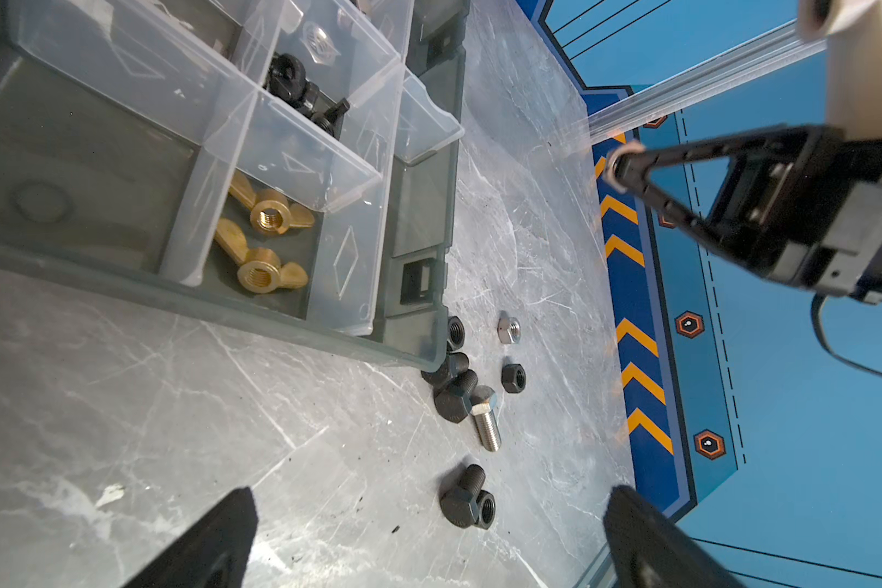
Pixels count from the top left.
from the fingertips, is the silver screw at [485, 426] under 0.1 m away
no
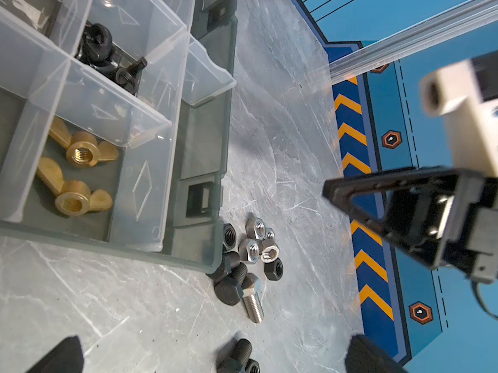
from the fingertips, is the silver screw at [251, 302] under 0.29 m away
yes
